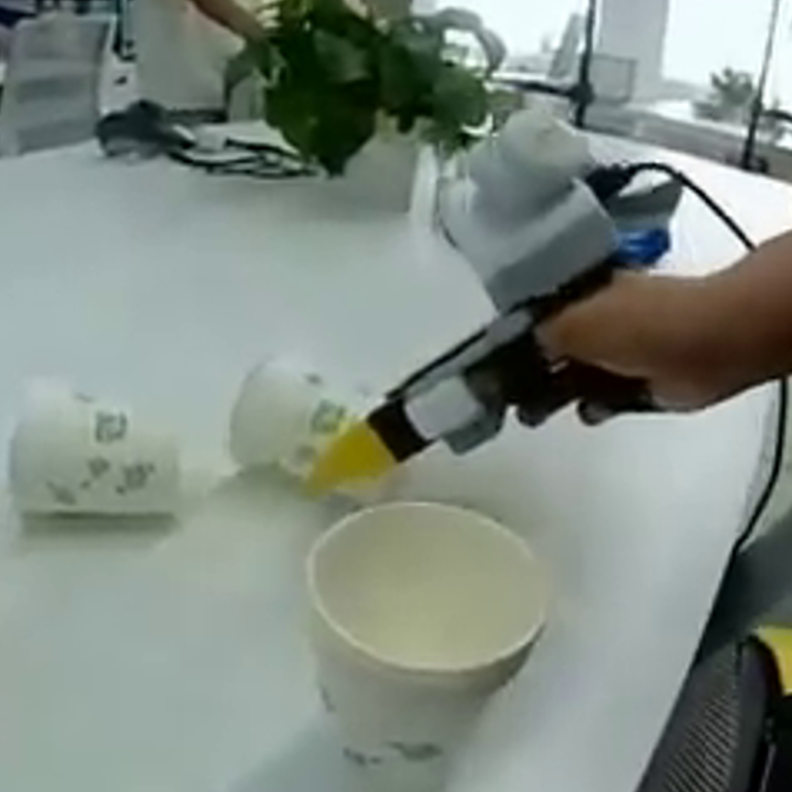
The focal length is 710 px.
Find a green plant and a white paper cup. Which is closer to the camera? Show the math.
Green plant: pixel (344, 74), depth ≈ 80.5 cm
White paper cup: pixel (434, 597), depth ≈ 22.2 cm
Comparison: 22.2 < 80.5
Answer: white paper cup
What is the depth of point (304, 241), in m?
0.80
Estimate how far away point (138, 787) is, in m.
0.21
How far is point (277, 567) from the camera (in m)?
0.33
